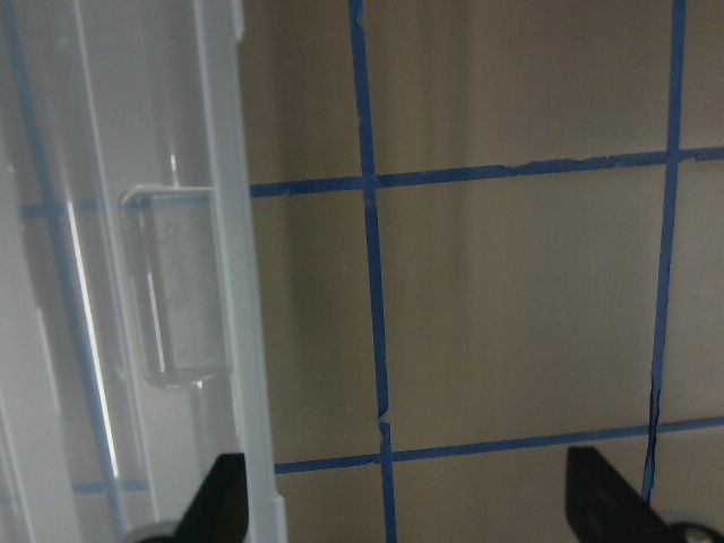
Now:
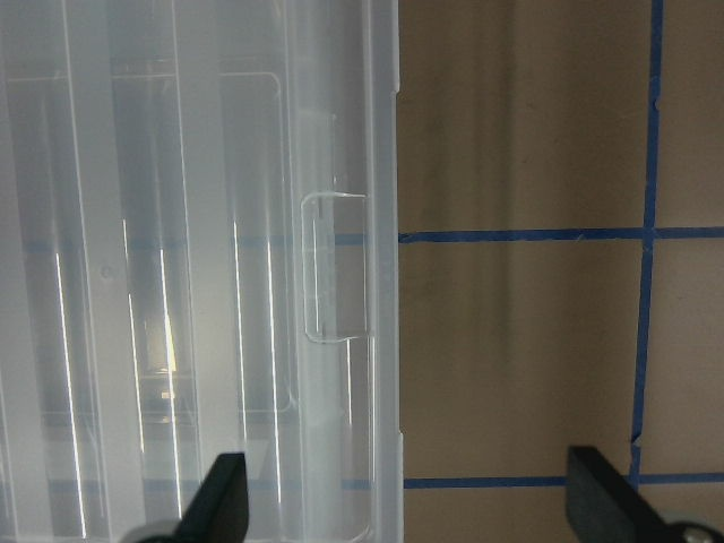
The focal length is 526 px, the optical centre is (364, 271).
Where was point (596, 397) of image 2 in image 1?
[331, 371]
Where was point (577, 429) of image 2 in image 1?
[314, 407]
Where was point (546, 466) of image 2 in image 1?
[286, 449]
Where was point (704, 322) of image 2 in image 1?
[444, 281]
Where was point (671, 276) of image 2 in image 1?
[400, 230]
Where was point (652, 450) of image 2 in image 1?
[401, 423]
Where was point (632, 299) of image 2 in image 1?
[358, 259]
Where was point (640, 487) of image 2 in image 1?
[393, 462]
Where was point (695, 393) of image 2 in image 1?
[442, 359]
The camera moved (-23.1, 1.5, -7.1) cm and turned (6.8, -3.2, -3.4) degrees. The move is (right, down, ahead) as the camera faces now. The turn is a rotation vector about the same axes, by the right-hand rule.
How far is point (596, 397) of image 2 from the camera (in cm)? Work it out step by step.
In image 1: (331, 371)
Lens distortion: small
With the camera's turn undone = (331, 371) rotated by (-6.8, 3.2, 3.4) degrees = (352, 436)
Shift in x = 352 − 596 = -244 px
Pixels from centre = 352 − 364 = -12 px
Depth = (focal length × move right − pixels from centre × move ahead) / shift = (526 × (-23.1) − (-12) × (-7.1)) / (-244) = (-12150.6 − 85.2) / (-244) = -12235.8 / (-244) = 50.1 cm
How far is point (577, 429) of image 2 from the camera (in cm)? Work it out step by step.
In image 1: (314, 407)
Lens distortion: small
With the camera's turn undone = (314, 407) rotated by (-6.8, 3.2, 3.4) degrees = (332, 473)
Shift in x = 332 − 577 = -245 px
Pixels from centre = 332 − 364 = -32 px
Depth = (focal length × move right − pixels from centre × move ahead) / shift = (526 × (-23.1) − (-32) × (-7.1)) / (-245) = (-12150.6 − 227.2) / (-245) = -12377.8 / (-245) = 50.5 cm
